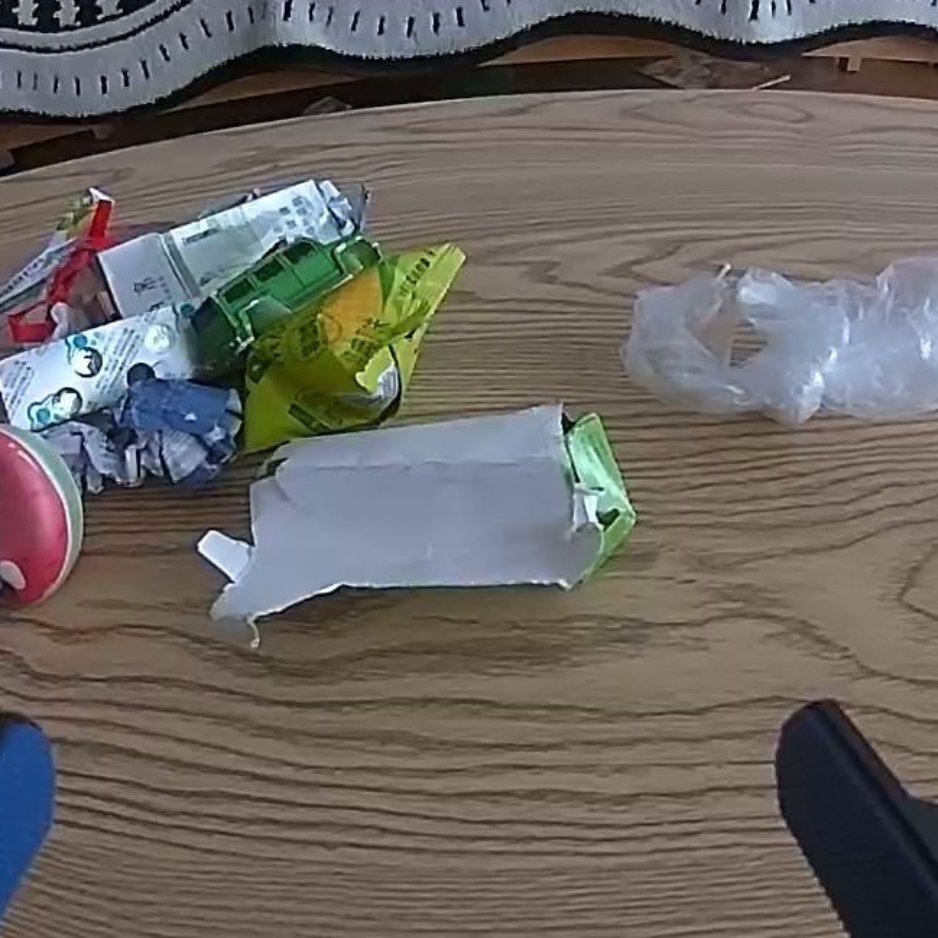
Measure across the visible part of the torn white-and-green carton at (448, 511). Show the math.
Physical size ≈ 12.9 cm
Edges: (198, 549), (625, 485)
Size in the image = √((625 - 198)² + (549 - 485)²) = 432 px
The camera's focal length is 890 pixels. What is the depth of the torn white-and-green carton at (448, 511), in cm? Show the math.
Distance from the camera = focal length × physical size / size in the image = 890 × 12.9 / 432 = 26.6 cm
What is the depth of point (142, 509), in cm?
31.8
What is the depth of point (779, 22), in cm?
95.0
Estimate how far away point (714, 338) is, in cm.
30.7
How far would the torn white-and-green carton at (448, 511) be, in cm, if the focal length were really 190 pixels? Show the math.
Distance from the camera = focal length × physical size / size in the image = 190 × 12.9 / 432 = 5.7 cm
